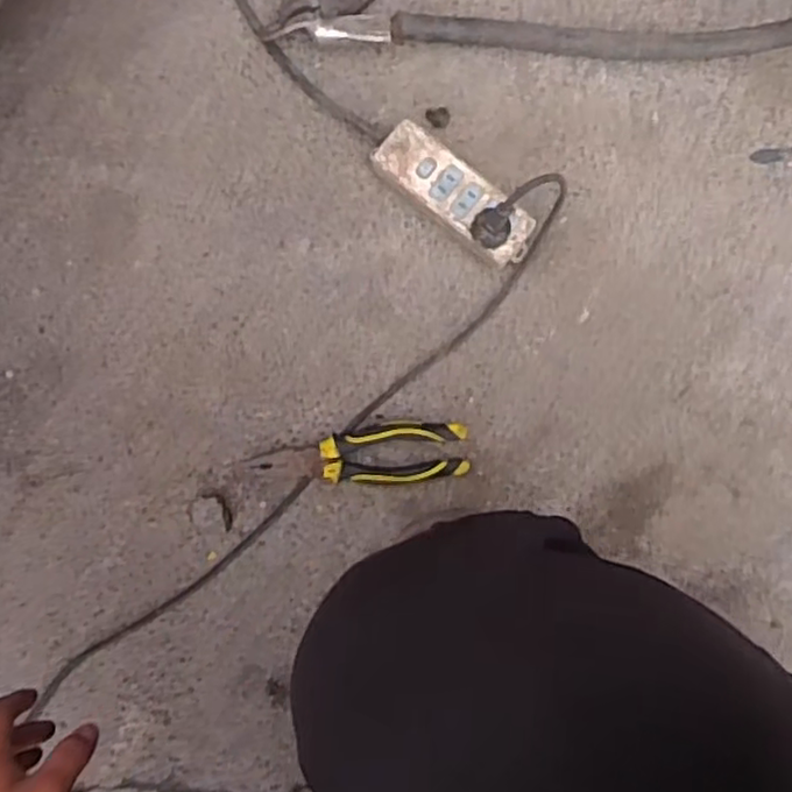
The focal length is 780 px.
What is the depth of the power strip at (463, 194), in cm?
71.0
